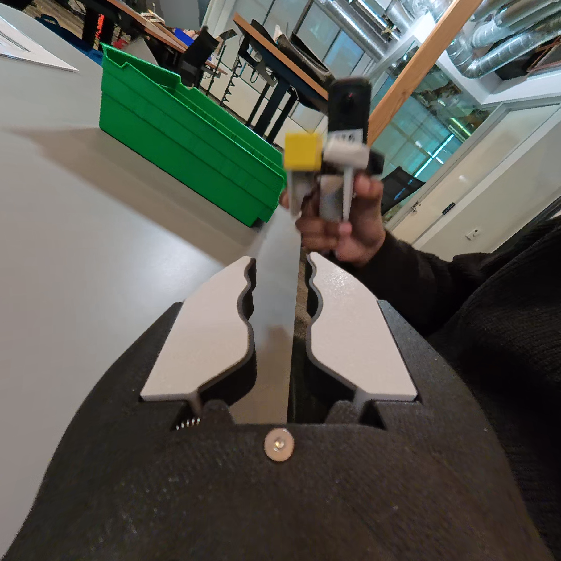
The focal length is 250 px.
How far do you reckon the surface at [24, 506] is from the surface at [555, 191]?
3706 mm

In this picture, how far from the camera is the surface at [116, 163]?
328 mm

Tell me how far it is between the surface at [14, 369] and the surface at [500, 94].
4772 mm

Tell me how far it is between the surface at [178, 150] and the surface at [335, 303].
381 mm

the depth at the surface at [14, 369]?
134 mm

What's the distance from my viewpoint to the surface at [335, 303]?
91 mm

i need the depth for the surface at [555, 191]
2357 mm

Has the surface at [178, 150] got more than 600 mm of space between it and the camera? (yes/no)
No

